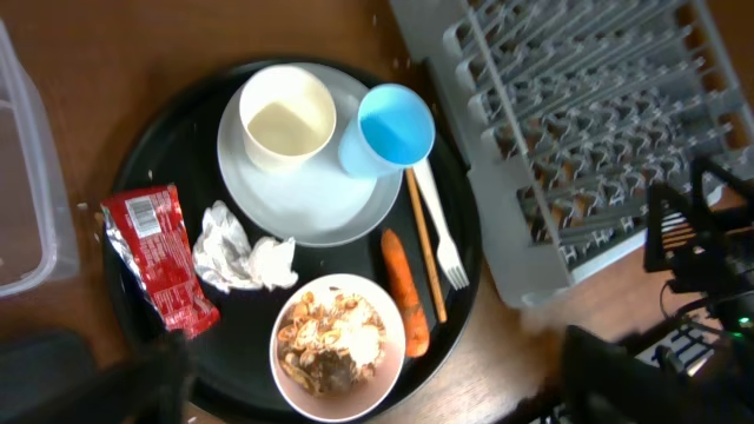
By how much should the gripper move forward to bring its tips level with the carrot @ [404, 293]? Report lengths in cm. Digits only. 23.4
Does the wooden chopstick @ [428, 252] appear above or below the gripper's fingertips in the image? above
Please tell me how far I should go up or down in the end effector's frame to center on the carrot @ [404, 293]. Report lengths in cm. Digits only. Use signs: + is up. -16.6
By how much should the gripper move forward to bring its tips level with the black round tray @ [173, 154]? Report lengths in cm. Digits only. 26.2
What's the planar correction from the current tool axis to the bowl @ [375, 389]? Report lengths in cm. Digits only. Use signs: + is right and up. (-0.2, -21.8)
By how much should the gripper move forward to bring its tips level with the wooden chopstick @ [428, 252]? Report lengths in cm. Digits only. 28.8
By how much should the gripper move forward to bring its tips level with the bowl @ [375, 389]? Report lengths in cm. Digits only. 16.5
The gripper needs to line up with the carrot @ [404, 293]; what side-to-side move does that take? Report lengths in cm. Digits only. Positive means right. +2.6
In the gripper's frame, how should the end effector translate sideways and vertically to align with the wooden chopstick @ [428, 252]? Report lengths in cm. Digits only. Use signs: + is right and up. (+5.5, -15.2)
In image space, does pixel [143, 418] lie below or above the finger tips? below
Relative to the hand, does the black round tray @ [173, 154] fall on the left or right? left
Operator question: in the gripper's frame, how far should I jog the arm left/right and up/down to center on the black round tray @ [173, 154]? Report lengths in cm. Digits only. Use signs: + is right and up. (-18.5, -3.2)
